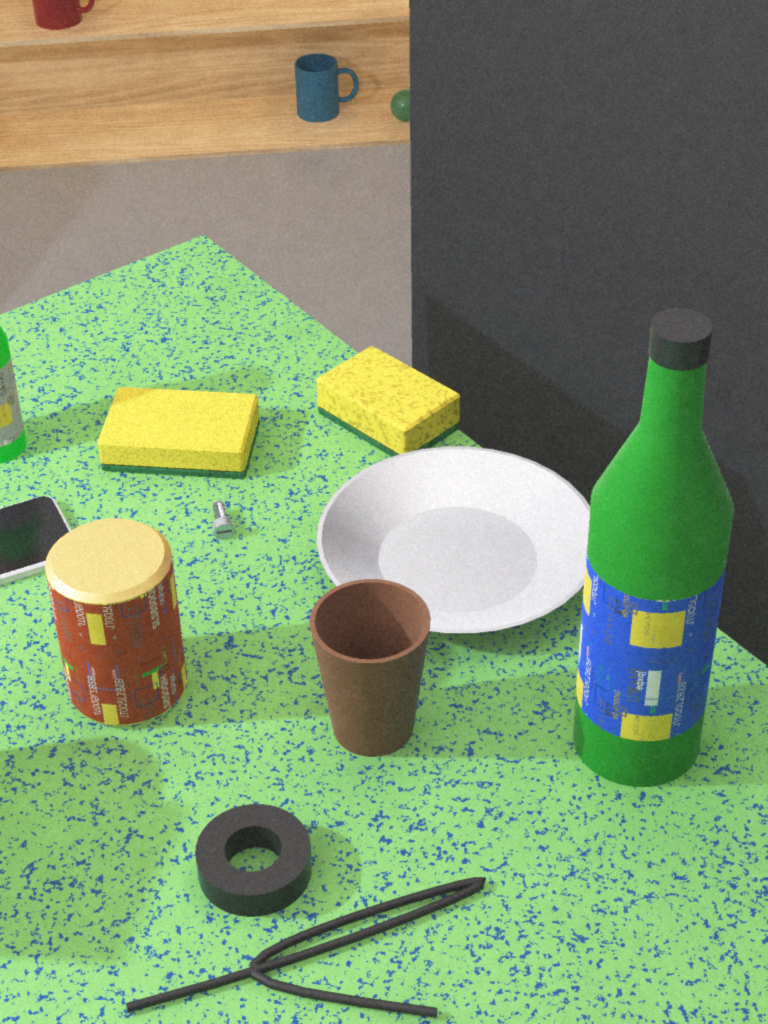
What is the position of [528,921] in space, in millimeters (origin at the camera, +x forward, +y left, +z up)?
(979, -79, -224)

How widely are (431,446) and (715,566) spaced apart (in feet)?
1.242

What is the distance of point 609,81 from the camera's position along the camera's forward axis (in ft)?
4.513

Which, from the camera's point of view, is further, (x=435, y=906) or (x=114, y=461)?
(x=114, y=461)

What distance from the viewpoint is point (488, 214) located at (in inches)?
62.19

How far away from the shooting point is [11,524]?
122.7cm

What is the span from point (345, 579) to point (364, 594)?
0.101 meters

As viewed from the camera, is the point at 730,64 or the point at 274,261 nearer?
the point at 730,64

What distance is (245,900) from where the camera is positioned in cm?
97.5

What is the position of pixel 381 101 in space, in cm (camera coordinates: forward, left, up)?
(326.4, 0.5, 74.7)

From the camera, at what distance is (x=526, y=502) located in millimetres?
1232

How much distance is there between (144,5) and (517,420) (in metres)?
1.667

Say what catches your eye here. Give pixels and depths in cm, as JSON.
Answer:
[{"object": "can", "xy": [117, 621], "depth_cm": 103.3}, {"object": "bolt", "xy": [222, 522], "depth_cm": 121.5}]

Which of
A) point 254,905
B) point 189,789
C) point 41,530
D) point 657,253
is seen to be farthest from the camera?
point 657,253

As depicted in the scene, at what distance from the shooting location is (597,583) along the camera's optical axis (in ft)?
3.191

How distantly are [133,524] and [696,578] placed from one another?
1.110ft

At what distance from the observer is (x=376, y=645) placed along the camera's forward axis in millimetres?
1082

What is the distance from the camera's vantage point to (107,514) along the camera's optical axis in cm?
124.7
